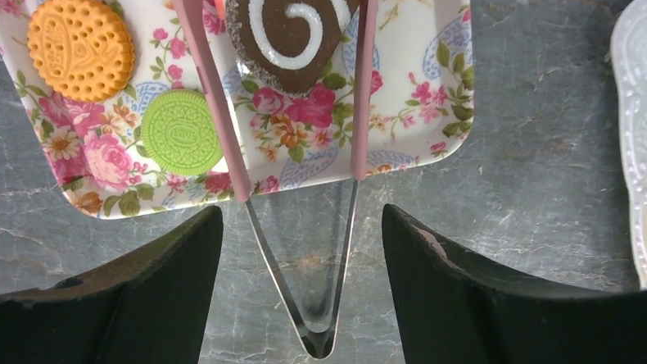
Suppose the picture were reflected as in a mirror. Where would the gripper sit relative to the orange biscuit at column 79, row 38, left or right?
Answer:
left
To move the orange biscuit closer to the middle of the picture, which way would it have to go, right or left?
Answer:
right
